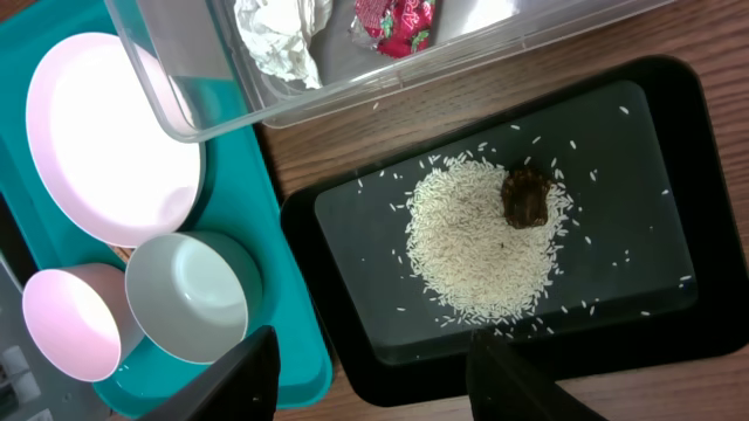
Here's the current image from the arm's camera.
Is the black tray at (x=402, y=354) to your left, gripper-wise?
No.
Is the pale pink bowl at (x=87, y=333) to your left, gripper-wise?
Yes.
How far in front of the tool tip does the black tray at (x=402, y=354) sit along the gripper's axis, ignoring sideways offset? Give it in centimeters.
Close to 18 centimeters.
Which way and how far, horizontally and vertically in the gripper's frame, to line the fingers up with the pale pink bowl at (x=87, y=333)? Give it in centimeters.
Go 30 centimeters to the left and 21 centimeters down.
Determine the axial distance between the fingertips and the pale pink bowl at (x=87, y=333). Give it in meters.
0.23 meters.
